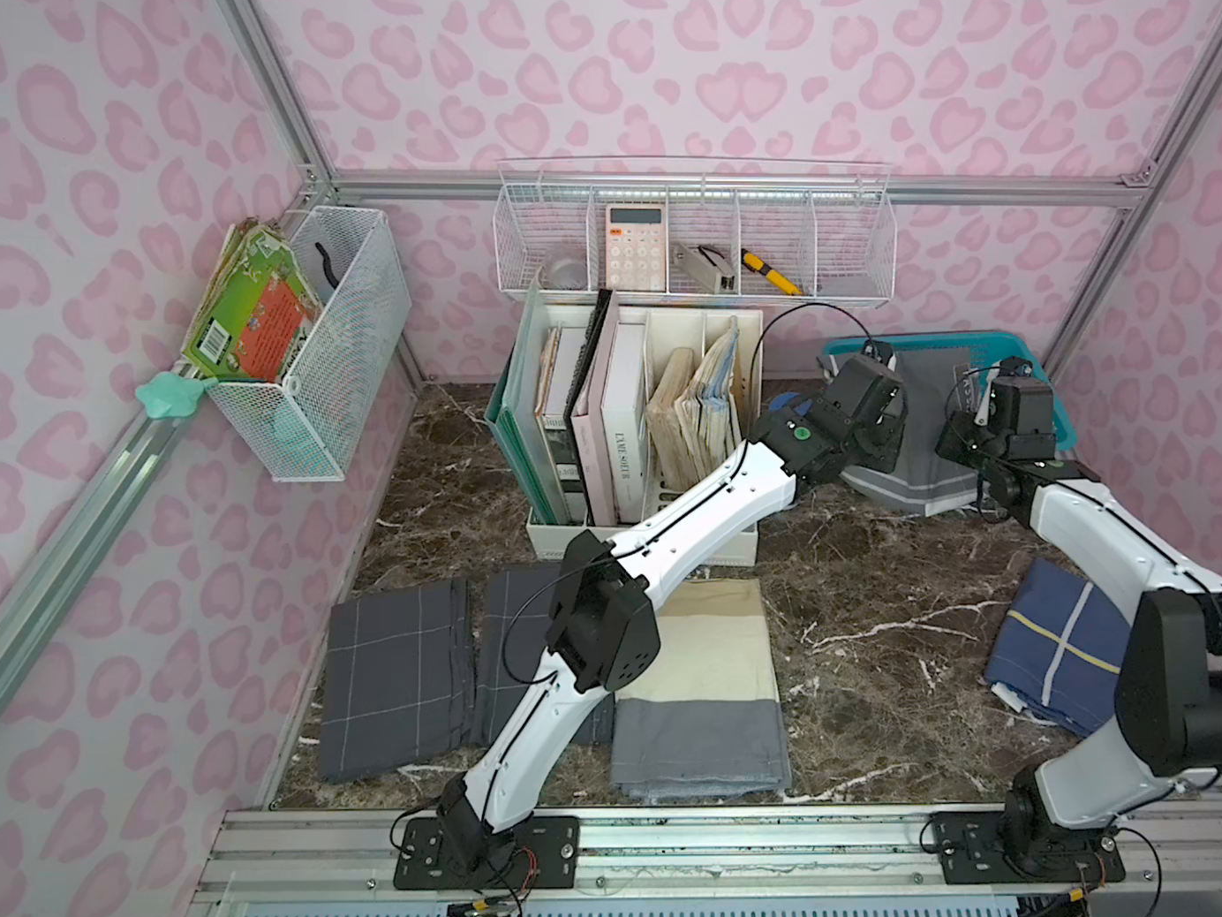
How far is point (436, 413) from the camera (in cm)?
119.0
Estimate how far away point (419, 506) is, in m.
1.06
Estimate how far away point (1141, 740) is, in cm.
48.3
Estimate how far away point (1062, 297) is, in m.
1.15
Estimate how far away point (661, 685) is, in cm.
85.6
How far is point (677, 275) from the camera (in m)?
1.01
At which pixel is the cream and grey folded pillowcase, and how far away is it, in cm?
(705, 721), 83.0 cm
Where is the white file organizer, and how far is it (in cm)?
(646, 401), 93.3 cm
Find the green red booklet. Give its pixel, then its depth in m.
(259, 306), 0.748 m
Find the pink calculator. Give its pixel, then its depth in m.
(637, 257), 0.966 m
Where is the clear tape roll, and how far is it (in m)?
(569, 276), 1.000 m
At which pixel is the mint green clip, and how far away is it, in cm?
(165, 399), 63.2 cm
